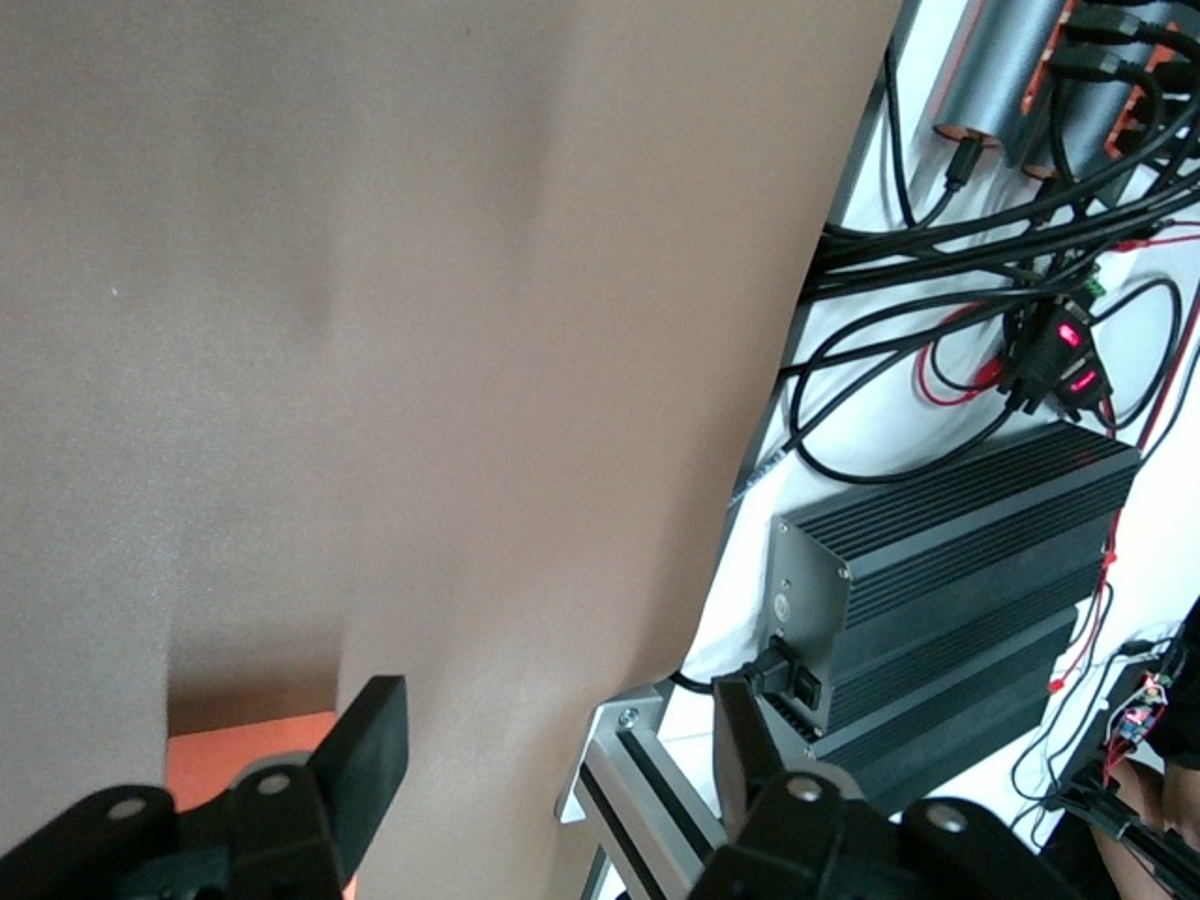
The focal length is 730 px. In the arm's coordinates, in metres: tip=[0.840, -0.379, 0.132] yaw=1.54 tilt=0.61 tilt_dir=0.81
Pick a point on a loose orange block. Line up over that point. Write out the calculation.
Loose orange block: pixel (212, 758)
Going straight down, the gripper lands at: (406, 476)
Error right in the image ≈ -0.089 m
Error up in the image ≈ -0.089 m
Image right, in the arm's axes = (cos(yaw), sin(yaw)) = (cos(1.54), sin(1.54)) = (0.031, 1.000)
Image up, in the arm's axes = (-sin(yaw), cos(yaw)) = (-1.000, 0.031)
Move = error right × image right + error up × image up = -0.089 × (0.031, 1.000) + (-0.089) × (-1.000, 0.031) = (0.086, -0.092) m
New position = tip + move = (0.840, -0.379) + (0.086, -0.092) = (0.926, -0.471) m
Length of the move = √(0.086² + (-0.092)²) = 0.126 m
Already lined up (within 0.02 m)? 0.126 ≥ 0.02, so no
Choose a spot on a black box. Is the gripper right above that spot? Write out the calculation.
Black box: pixel (938, 600)
Going straight down, the gripper lands at: (406, 476)
Error right in the image ≈ 0.269 m
Error up in the image ≈ -0.134 m
Image right, in the arm's axes = (cos(yaw), sin(yaw)) = (cos(1.54), sin(1.54)) = (0.031, 1.000)
Image up, in the arm's axes = (-sin(yaw), cos(yaw)) = (-1.000, 0.031)
Move = error right × image right + error up × image up = 0.269 × (0.031, 1.000) + (-0.134) × (-1.000, 0.031) = (0.142, 0.265) m
New position = tip + move = (0.840, -0.379) + (0.142, 0.265) = (0.982, -0.114) m
Length of the move = √(0.142² + 0.265²) = 0.301 m
Lined up (within 0.02 m)? 0.301 ≥ 0.02, so no
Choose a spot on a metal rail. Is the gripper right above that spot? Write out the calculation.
Metal rail: pixel (638, 797)
Going straight down, the gripper lands at: (406, 476)
Error right in the image ≈ 0.072 m
Error up in the image ≈ -0.171 m
Image right, in the arm's axes = (cos(yaw), sin(yaw)) = (cos(1.54), sin(1.54)) = (0.031, 1.000)
Image up, in the arm's axes = (-sin(yaw), cos(yaw)) = (-1.000, 0.031)
Move = error right × image right + error up × image up = 0.072 × (0.031, 1.000) + (-0.171) × (-1.000, 0.031) = (0.173, 0.067) m
New position = tip + move = (0.840, -0.379) + (0.173, 0.067) = (1.013, -0.312) m
Length of the move = √(0.173² + 0.067²) = 0.186 m
Lined up (within 0.02 m)? 0.186 ≥ 0.02, so no
